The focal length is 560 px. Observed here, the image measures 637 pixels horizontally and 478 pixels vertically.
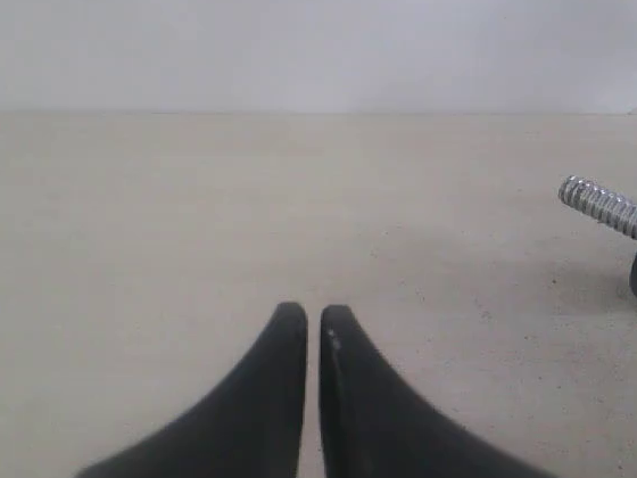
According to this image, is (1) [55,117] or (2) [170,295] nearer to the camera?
(2) [170,295]

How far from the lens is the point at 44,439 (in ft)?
1.05

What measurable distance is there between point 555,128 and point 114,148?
49.8cm

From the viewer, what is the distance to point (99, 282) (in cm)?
43.1

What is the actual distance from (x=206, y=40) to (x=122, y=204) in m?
0.23

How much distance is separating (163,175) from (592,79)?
49.8 cm

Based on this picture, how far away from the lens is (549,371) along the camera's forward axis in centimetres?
34.8

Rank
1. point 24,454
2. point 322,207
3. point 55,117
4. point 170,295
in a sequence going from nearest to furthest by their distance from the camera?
point 24,454 → point 170,295 → point 322,207 → point 55,117

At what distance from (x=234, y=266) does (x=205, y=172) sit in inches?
6.52

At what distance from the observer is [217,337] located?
0.38 m

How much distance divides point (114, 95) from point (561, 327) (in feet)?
1.82

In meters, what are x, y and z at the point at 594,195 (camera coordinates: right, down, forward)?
(0.208, -0.033, 0.424)

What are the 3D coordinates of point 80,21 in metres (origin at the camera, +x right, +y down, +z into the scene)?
(-0.267, -0.244, 0.625)

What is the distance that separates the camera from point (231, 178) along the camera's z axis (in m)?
0.56

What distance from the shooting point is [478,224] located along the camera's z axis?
481 mm

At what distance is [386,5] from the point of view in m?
0.61

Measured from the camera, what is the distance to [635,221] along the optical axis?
0.39m

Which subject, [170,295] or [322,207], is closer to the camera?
[170,295]

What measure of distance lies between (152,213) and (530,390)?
34.6 cm

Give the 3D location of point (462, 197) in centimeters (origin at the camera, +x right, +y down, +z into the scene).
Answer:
(13.3, -3.9, 51.8)

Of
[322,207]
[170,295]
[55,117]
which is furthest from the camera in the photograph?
[55,117]

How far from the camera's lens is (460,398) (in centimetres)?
33.3

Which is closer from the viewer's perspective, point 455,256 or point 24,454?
point 24,454
